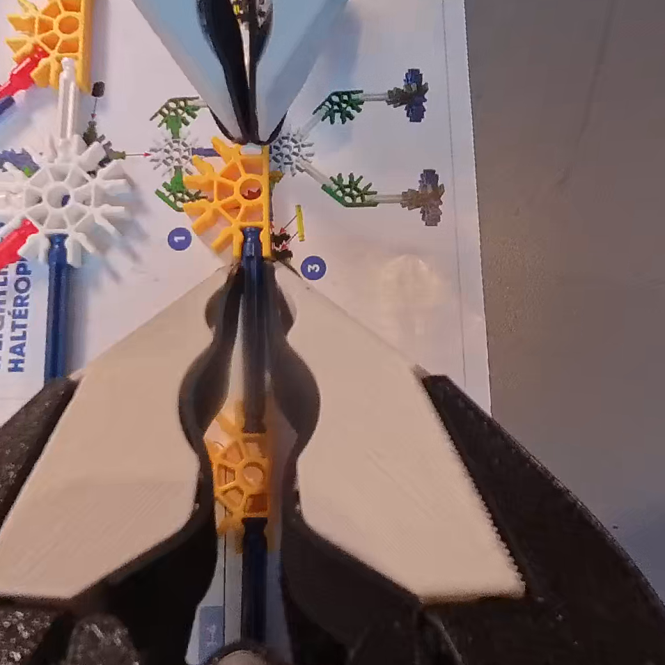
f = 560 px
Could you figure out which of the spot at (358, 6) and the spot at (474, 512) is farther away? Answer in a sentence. In this photo, of the spot at (358, 6) and the spot at (474, 512), the more distant one is the spot at (358, 6).
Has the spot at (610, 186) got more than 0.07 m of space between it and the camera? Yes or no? Yes.
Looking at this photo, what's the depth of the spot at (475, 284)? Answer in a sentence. The distance between the lens and the spot at (475, 284) is 0.157 m.
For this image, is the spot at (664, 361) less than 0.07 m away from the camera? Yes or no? No.
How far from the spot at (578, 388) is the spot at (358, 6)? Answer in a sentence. The 3D distance between the spot at (358, 6) and the spot at (578, 388) comes to 0.124 m.
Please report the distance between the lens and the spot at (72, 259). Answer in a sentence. The spot at (72, 259) lies at roughly 0.144 m from the camera.
